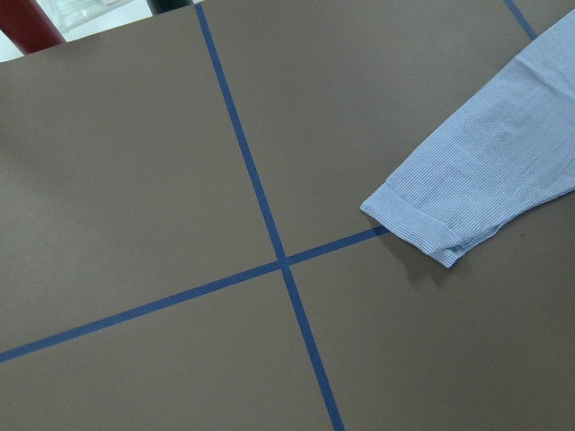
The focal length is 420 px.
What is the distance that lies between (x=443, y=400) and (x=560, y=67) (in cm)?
42.9

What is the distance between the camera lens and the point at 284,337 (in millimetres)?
434

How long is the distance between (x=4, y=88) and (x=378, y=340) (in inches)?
22.88

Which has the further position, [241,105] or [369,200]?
[241,105]

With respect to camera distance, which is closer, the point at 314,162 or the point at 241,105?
the point at 314,162

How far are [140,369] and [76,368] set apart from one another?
0.068 m

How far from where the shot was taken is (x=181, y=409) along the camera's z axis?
1.364ft

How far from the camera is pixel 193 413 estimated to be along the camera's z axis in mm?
414

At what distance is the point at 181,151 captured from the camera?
0.514 m

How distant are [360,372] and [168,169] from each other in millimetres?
318

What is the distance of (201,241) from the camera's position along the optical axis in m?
0.473

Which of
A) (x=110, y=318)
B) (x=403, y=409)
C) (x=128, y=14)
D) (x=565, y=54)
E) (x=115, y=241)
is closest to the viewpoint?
(x=403, y=409)

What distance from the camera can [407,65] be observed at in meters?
0.537

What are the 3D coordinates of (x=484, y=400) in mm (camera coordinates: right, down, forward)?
(190, 176, 403)

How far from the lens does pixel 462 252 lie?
1.472 ft

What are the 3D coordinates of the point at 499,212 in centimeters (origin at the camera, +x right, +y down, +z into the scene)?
(23.2, -0.6, 45.8)

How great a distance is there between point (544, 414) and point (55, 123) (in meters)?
0.644

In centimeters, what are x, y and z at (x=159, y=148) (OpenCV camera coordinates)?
(-15.9, -8.6, 51.7)

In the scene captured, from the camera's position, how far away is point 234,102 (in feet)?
1.749

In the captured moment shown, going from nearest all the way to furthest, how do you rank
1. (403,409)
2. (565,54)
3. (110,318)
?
1. (403,409)
2. (110,318)
3. (565,54)

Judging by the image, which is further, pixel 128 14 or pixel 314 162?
pixel 128 14

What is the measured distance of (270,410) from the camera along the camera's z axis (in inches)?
16.17

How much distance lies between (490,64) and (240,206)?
364mm
